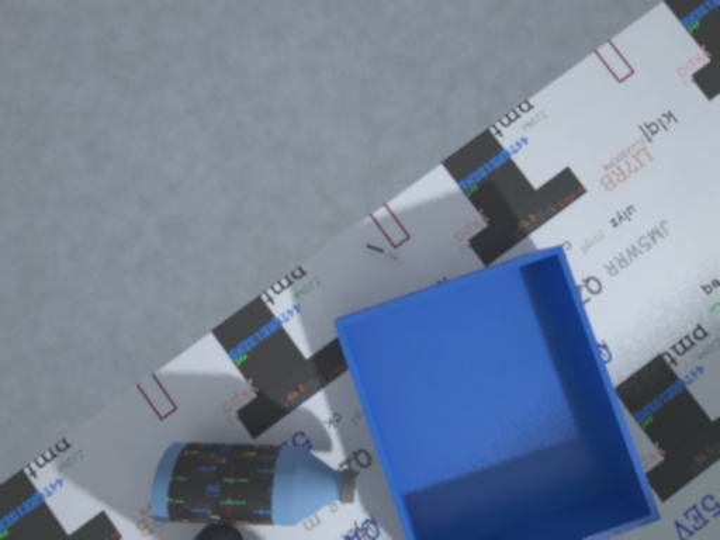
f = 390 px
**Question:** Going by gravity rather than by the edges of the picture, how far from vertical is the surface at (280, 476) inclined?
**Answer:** 53 degrees

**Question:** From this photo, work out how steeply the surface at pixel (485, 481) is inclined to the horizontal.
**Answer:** 0 degrees

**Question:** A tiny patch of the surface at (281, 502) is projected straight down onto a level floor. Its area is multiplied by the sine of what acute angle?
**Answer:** 90 degrees

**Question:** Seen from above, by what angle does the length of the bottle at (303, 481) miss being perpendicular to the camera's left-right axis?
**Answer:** 89 degrees

